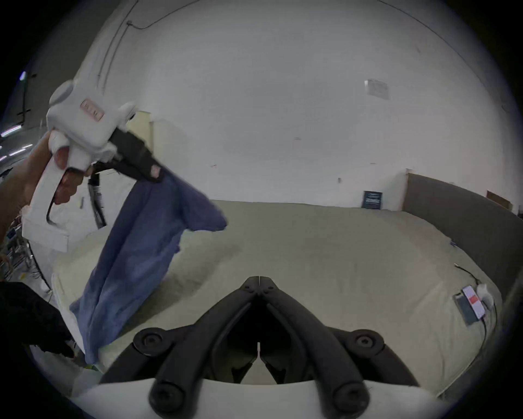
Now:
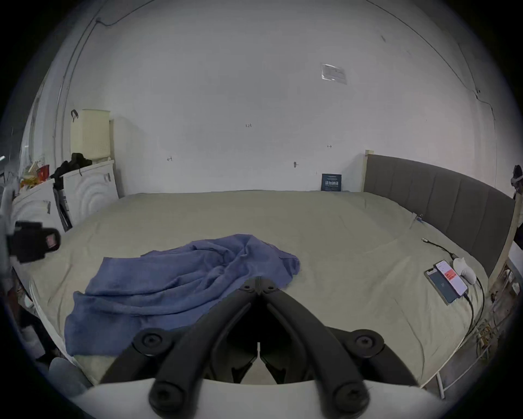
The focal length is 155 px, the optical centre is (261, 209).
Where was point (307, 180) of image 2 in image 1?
[349, 197]
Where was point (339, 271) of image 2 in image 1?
[387, 293]
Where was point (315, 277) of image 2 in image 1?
[367, 298]
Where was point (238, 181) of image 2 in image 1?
[282, 193]
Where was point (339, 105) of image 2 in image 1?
[381, 122]
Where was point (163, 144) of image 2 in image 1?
[207, 151]
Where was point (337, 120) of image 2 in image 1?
[379, 137]
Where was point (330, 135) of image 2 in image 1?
[372, 152]
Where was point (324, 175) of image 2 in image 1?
[365, 192]
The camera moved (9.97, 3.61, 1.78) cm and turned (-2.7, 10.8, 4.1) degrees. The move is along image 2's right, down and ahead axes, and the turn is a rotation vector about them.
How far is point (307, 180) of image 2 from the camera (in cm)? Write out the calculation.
Match in image 1: (349, 197)
Lens distortion: too large to triangulate
Estimated depth ≈ 114.1 cm
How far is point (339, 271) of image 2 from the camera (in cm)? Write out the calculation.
Match in image 1: (387, 293)
Lens distortion: too large to triangulate
Estimated depth ≈ 33.8 cm
